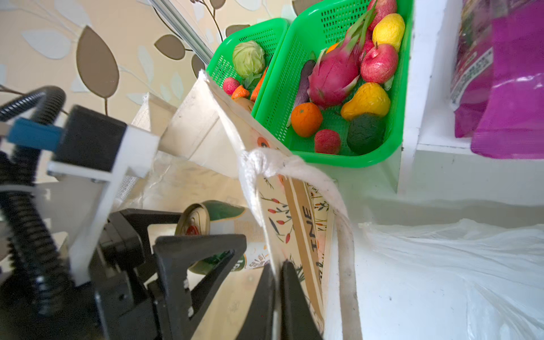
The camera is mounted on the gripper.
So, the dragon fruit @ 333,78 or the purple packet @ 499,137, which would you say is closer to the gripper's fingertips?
the purple packet
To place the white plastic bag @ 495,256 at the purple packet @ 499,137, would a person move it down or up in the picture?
up
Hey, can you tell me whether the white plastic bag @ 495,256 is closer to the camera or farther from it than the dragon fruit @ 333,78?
closer
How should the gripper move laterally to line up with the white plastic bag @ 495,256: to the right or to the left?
right
